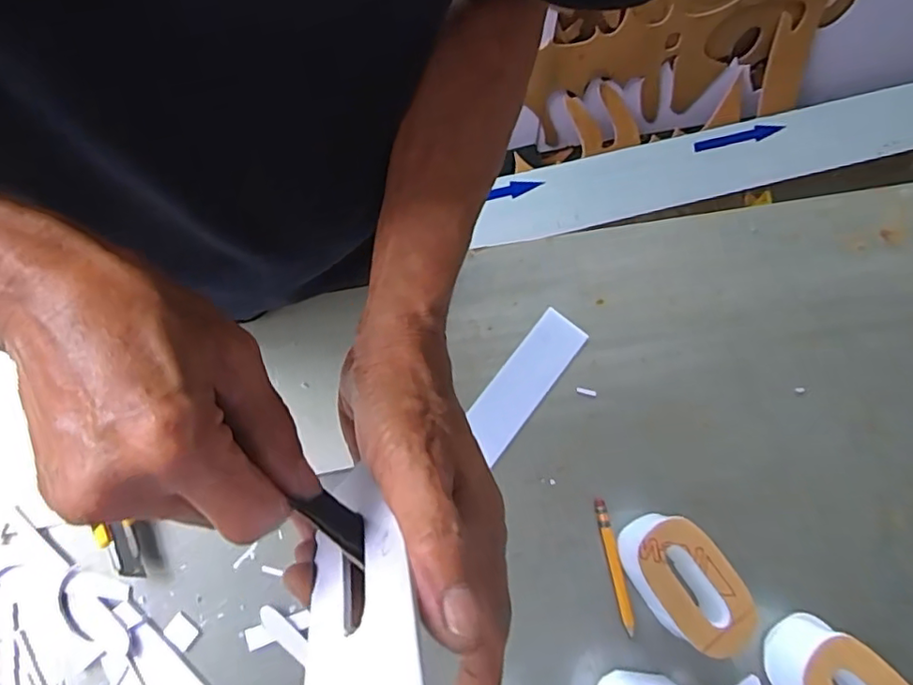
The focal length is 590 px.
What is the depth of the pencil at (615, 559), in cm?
42.7
